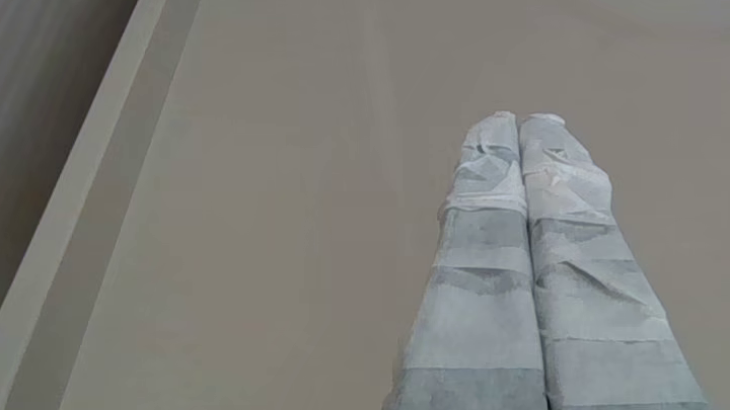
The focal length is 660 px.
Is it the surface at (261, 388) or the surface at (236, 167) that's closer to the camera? the surface at (261, 388)
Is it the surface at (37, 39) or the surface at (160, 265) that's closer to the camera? the surface at (160, 265)
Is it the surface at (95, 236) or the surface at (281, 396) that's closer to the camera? the surface at (281, 396)
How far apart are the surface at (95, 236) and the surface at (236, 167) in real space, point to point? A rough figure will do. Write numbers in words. six centimetres
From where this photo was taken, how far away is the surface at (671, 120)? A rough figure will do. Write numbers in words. twenty-nine centimetres
